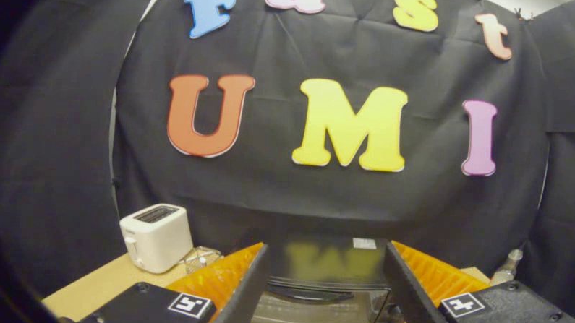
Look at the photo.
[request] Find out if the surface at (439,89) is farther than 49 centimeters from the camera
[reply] yes
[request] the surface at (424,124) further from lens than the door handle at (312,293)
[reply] yes
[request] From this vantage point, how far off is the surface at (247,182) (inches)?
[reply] 28.6 inches
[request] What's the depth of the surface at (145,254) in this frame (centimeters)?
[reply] 48.1 centimeters
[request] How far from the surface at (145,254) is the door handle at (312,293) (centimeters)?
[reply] 46.0 centimeters
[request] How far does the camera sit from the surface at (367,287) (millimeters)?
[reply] 296 millimeters
